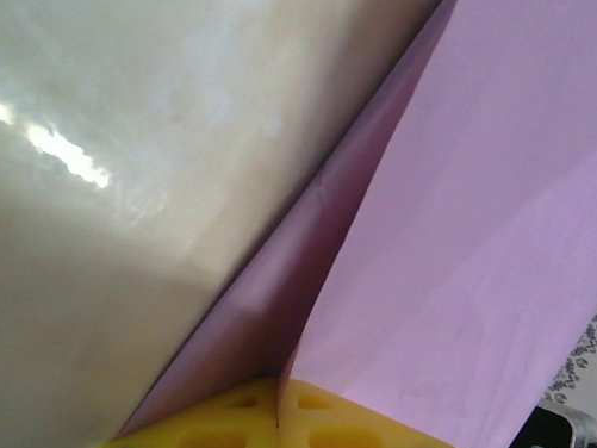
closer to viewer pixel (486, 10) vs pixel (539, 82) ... pixel (486, 10)
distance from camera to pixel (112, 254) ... 1.9 in
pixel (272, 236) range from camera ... 2.8 in
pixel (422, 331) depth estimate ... 4.7 in
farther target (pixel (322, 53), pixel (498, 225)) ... pixel (498, 225)
